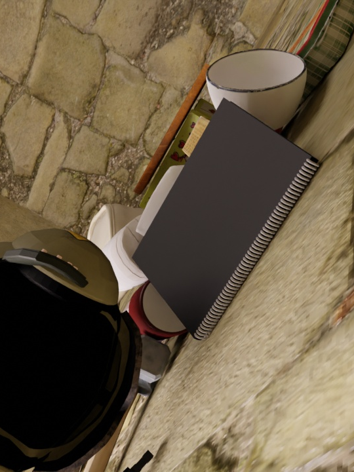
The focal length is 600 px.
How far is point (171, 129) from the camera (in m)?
1.039
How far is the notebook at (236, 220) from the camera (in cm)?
61.1
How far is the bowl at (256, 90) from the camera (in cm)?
71.8
